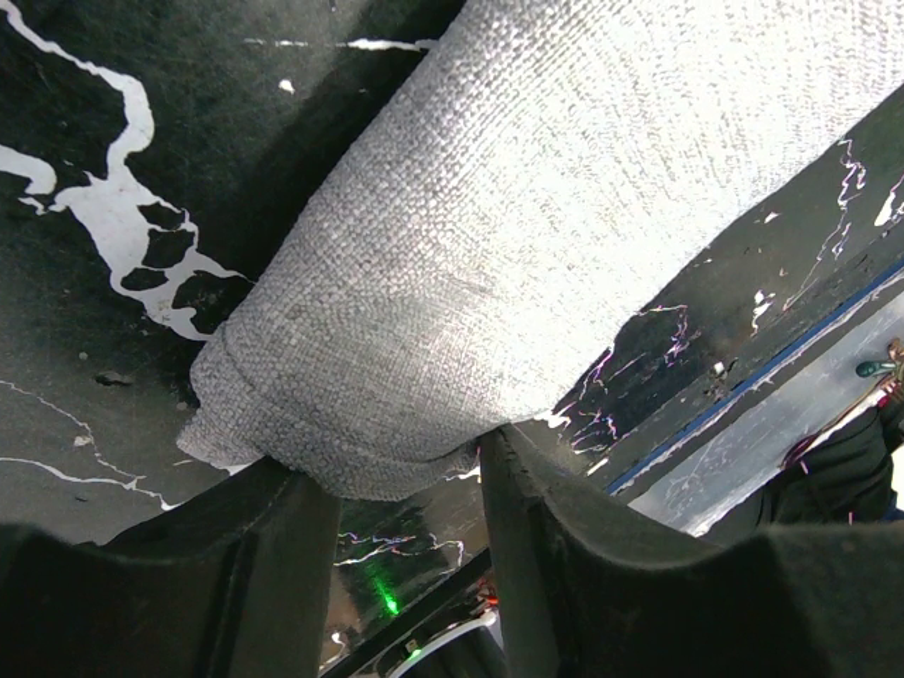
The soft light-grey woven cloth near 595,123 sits 8.1 cm from the gripper's fingertips.
